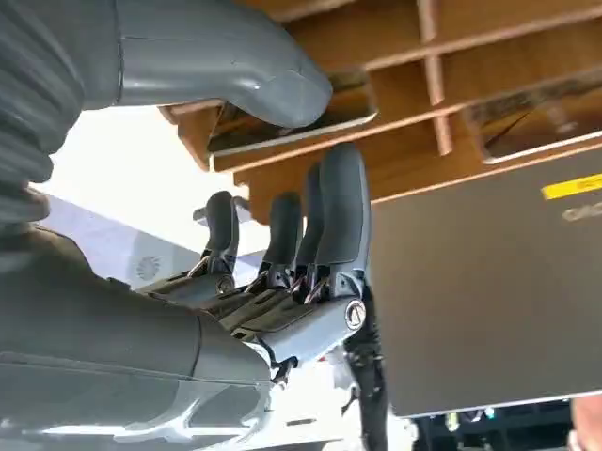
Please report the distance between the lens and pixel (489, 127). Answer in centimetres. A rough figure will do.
around 14 centimeters
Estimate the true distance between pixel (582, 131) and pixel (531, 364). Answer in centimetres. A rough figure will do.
around 17 centimeters
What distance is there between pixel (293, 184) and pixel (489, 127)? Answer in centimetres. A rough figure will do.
around 9 centimeters
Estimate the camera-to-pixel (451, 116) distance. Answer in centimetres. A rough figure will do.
around 17 centimeters
